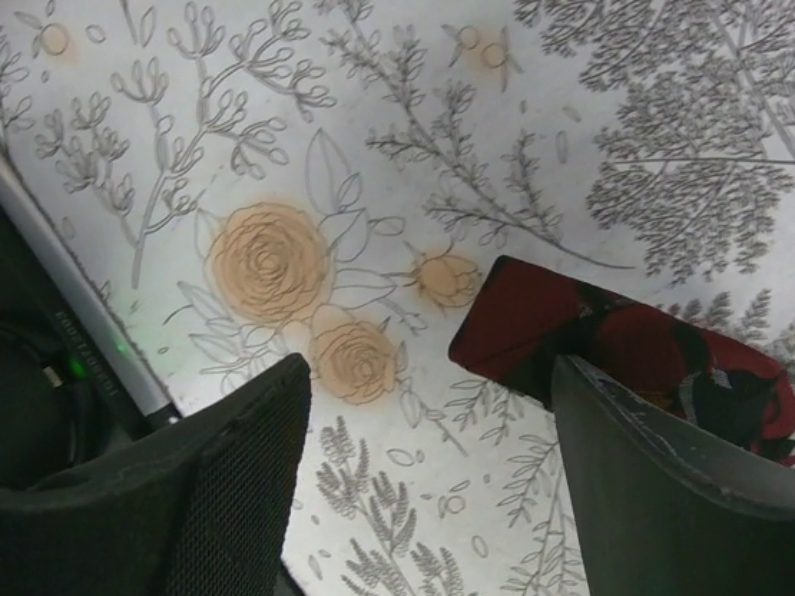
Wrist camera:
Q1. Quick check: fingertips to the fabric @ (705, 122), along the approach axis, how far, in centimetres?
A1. 6.9 cm

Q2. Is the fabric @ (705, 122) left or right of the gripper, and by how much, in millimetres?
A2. 78 mm to the right

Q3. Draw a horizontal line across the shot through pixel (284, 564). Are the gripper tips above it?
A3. yes

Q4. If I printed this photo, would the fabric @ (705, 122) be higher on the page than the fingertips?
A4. yes

